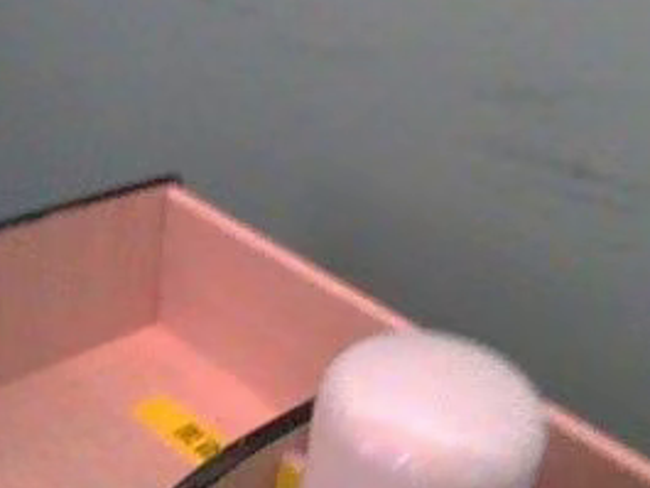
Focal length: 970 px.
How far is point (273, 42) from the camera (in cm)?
36.5
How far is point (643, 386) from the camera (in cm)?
32.3
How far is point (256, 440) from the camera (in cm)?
22.2
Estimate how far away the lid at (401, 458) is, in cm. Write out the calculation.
True span ≈ 3.3 cm
Opposite edges: (310, 443), (533, 480)
Span in pixels = sqrt((533 - 310)^2 + (480 - 443)^2) = 226 px
Depth = focal length * true span / span in pixels = 970 * 3.3 / 226 = 14.2 cm
